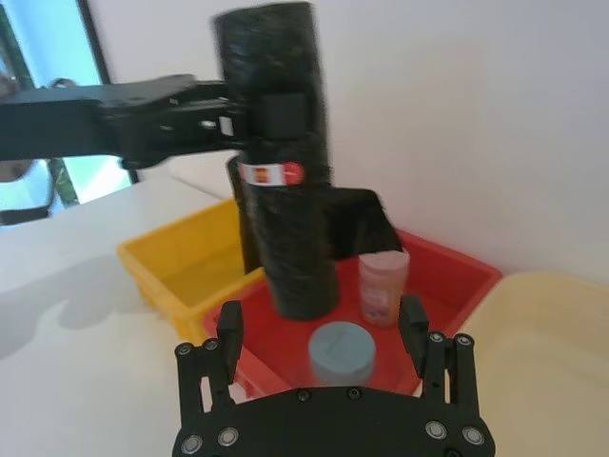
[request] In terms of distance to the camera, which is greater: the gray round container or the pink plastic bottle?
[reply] pink plastic bottle
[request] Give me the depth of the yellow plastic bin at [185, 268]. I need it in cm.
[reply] 51
